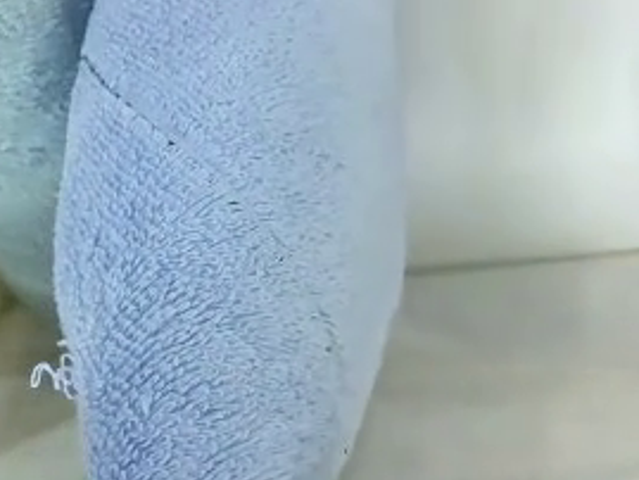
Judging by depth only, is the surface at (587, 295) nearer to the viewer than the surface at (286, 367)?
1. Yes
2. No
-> 2.
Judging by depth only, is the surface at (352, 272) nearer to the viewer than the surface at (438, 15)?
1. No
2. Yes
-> 2.
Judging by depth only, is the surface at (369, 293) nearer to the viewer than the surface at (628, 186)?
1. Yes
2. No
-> 1.
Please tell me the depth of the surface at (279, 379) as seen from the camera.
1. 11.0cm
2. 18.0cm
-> 1.
